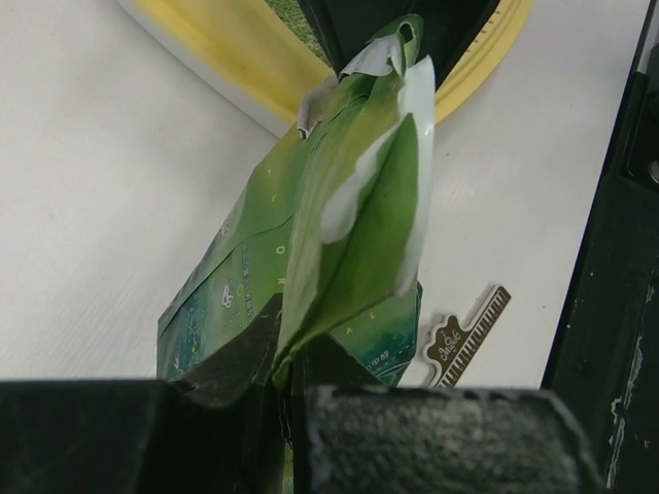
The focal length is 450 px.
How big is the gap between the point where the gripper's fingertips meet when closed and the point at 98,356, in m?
0.238

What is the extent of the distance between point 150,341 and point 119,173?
142 mm

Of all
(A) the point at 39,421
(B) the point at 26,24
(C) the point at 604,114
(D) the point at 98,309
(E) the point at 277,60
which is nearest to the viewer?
(A) the point at 39,421

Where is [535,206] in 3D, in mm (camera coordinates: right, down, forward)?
(194, -38, 428)

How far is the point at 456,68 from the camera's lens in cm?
34.7

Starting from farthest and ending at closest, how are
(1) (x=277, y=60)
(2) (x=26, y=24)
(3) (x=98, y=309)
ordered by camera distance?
(2) (x=26, y=24), (3) (x=98, y=309), (1) (x=277, y=60)

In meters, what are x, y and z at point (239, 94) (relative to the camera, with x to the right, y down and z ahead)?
(-0.073, -0.123, 0.357)

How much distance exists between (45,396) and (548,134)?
0.506 metres

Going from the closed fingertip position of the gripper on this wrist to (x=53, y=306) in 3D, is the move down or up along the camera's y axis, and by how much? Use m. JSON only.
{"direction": "down", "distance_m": 0.026}

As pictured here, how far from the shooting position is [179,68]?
0.404 metres

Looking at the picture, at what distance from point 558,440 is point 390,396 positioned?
1.2 cm

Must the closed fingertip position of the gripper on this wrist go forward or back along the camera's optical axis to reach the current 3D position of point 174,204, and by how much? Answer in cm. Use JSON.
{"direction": "forward", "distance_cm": 21.4}

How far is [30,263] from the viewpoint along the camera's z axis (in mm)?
327

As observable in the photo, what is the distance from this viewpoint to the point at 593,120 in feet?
1.561

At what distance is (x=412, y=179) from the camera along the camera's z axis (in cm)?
9.7

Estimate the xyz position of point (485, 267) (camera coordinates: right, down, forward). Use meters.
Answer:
(0.136, 0.018, 0.397)

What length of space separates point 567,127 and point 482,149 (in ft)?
0.345

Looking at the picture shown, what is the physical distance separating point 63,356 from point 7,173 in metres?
0.157

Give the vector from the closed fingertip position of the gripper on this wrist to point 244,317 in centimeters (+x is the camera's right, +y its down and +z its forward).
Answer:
(-2.3, 1.0, 3.0)

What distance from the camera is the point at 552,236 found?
42.0 cm

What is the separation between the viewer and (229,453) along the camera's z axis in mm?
52

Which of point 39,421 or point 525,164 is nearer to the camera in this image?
point 39,421

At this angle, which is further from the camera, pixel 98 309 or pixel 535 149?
pixel 535 149

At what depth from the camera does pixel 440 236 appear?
0.399 m

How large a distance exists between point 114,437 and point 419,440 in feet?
0.070

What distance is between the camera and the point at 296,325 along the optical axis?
0.103 meters

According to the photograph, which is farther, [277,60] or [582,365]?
[582,365]
